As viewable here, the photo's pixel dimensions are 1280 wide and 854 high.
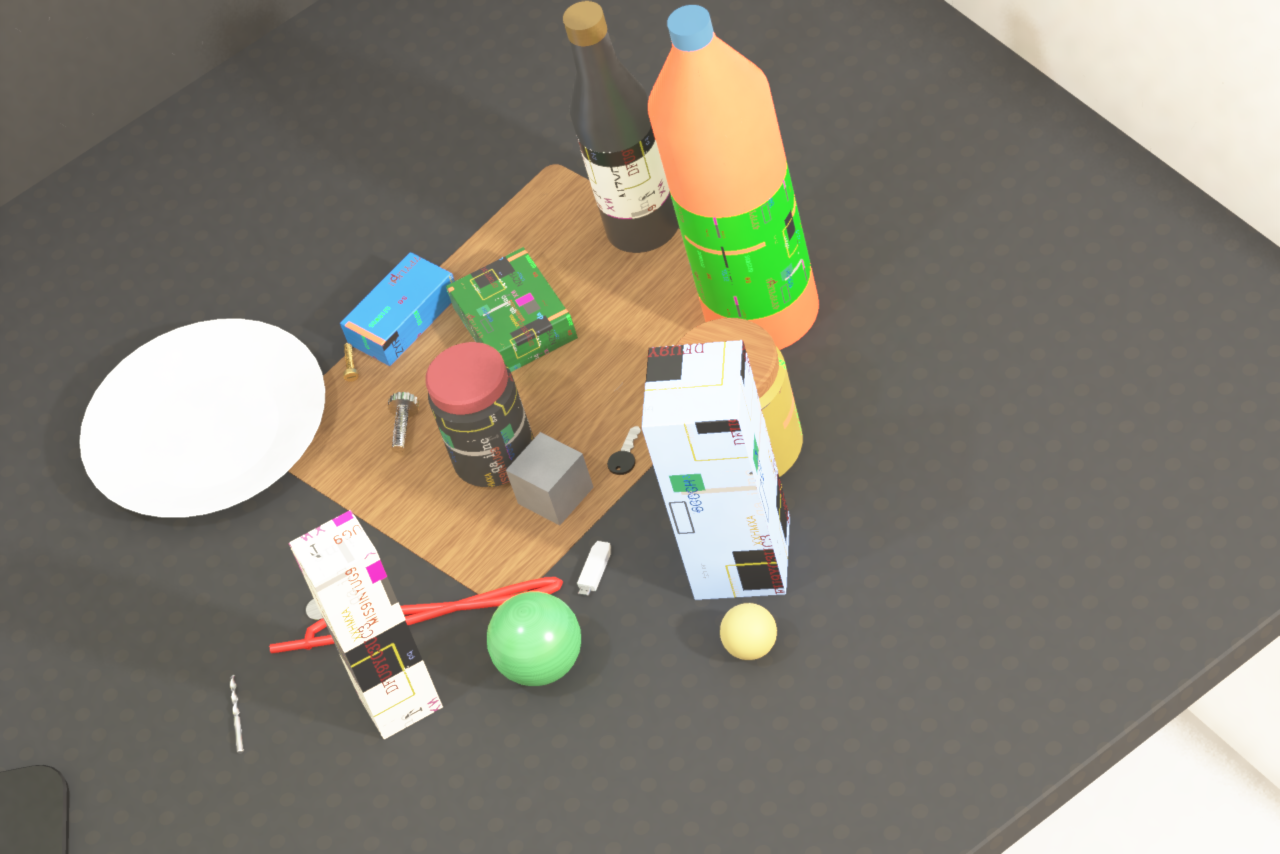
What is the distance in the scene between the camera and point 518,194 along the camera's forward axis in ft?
8.793

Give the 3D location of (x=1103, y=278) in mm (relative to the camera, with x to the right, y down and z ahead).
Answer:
(349, -112, 2508)

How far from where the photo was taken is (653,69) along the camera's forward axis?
2742 millimetres

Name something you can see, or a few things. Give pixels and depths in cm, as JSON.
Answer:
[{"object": "bolt", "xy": [402, 412], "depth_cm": 253.6}]

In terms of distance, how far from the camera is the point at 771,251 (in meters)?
2.446

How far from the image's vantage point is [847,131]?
2.655 metres

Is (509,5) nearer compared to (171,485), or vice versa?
(171,485)

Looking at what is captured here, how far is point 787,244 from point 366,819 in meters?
0.522

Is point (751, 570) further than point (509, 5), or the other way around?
point (509, 5)

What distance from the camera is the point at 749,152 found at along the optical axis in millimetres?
2367

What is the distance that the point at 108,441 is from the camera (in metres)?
2.579

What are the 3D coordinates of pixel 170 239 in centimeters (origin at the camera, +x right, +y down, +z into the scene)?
(-38.4, -15.3, 272.7)

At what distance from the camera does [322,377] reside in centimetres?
256.5

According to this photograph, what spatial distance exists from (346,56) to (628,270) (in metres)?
0.377

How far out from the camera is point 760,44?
273.6 cm

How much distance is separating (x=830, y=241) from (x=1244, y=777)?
2.822 ft

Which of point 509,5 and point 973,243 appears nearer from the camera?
point 973,243

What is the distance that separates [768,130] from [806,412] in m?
0.230
